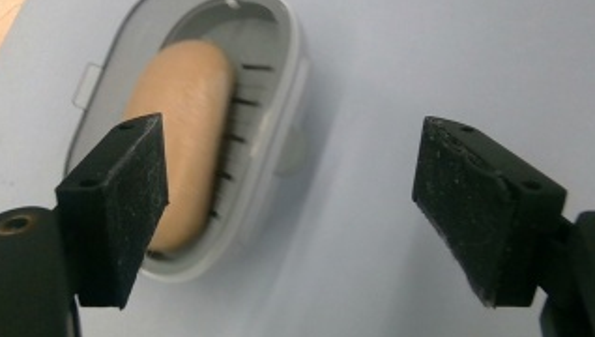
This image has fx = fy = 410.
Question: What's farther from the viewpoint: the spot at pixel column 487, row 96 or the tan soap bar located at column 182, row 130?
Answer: spot at pixel column 487, row 96

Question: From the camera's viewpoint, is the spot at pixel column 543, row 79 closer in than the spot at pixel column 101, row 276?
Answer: No

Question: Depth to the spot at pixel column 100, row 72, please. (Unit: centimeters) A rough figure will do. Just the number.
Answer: 23

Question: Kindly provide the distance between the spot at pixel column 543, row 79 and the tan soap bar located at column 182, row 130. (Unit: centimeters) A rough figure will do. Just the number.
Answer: 17

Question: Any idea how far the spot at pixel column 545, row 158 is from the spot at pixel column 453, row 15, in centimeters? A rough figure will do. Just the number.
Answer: 8

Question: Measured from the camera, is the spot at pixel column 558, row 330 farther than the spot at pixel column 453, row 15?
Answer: No

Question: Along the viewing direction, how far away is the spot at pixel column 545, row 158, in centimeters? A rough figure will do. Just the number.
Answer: 20

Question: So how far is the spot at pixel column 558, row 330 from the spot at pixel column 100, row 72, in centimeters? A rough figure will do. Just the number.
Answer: 24

